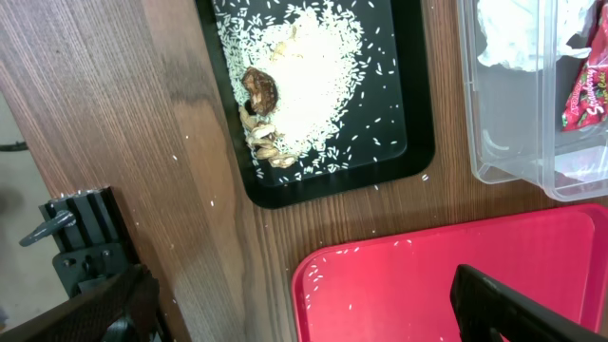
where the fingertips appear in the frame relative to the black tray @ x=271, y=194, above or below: below
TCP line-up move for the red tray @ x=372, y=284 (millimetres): right 84, down 219
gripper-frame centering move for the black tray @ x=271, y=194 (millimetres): left 35, down 93
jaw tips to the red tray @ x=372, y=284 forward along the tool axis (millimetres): 209
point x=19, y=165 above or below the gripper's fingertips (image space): above
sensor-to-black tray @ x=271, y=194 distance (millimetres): 327
